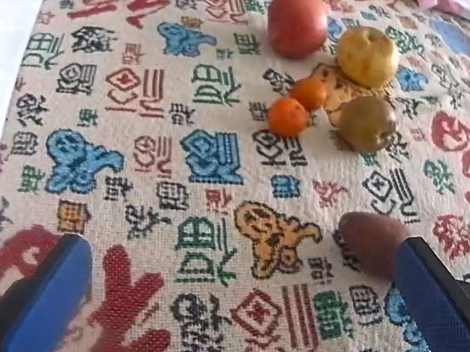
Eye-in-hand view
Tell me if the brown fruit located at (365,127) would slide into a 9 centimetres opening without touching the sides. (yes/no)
Yes.
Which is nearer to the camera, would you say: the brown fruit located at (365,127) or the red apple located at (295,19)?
The brown fruit.
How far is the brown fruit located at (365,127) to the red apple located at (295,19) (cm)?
~12.8 centimetres.
